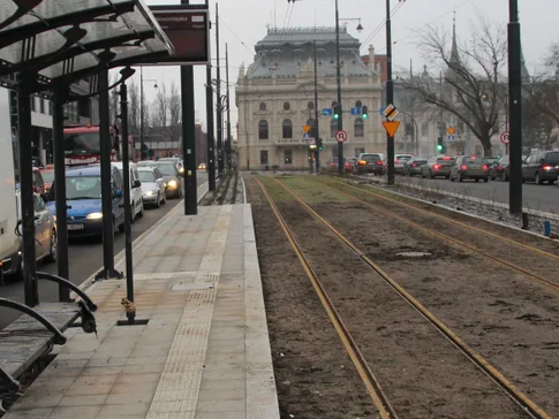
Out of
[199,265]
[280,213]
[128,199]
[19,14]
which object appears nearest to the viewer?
[19,14]

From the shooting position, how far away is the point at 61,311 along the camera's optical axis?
8.53 metres

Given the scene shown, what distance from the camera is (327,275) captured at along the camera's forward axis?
1440 centimetres

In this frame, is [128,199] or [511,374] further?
[128,199]

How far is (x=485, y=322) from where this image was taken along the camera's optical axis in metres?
10.3

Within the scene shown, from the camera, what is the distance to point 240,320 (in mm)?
10507

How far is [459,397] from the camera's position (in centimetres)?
730

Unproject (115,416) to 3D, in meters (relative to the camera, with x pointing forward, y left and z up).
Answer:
(6.68, 1.15, -1.46)

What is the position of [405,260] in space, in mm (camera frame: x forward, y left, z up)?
(15852, -2051, -846)

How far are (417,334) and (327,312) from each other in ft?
5.57

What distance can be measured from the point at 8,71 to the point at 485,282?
7.65m

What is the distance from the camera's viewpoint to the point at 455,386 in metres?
7.64

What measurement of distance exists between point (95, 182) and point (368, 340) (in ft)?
49.8

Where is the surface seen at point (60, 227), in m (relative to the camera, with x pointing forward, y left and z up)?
(9.70, 2.24, -0.18)

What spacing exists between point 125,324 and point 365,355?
2915 mm

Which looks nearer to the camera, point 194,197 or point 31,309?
point 31,309

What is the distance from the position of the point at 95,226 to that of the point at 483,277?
11280mm

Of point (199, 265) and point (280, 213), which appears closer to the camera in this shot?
point (199, 265)

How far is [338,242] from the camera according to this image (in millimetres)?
19275

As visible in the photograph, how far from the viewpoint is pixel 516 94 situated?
22676 mm

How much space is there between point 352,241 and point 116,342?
10.4 meters

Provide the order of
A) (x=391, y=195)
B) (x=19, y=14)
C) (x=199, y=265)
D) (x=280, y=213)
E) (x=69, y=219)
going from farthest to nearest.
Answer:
(x=391, y=195)
(x=280, y=213)
(x=69, y=219)
(x=199, y=265)
(x=19, y=14)

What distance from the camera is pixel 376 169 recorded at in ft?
237
